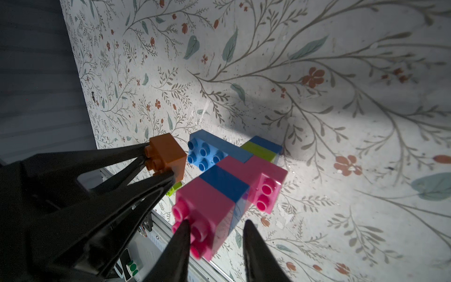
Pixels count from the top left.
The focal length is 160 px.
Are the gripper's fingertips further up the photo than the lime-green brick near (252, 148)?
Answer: No.
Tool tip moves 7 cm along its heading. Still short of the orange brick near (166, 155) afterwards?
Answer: No.
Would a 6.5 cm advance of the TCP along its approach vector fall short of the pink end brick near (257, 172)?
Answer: No.
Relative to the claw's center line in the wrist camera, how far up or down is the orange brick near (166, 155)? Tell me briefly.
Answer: Target offset 2.0 cm up.
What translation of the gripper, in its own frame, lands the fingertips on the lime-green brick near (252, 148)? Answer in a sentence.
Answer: The lime-green brick near (252, 148) is 3.2 cm right, 0.9 cm up and 7.4 cm forward.
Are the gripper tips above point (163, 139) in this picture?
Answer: No.
